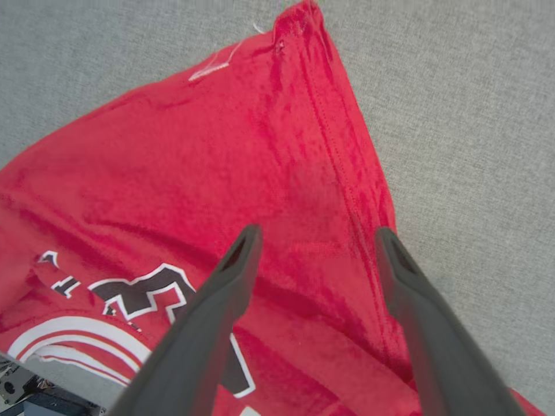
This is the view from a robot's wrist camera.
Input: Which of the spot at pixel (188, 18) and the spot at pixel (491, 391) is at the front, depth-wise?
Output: The spot at pixel (491, 391)
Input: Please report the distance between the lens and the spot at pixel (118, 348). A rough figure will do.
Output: 21 centimeters
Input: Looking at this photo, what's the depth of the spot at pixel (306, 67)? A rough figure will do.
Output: 17 centimeters
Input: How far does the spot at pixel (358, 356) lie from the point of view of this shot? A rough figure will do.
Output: 18 centimeters
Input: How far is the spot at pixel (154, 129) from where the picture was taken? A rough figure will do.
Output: 19 centimeters
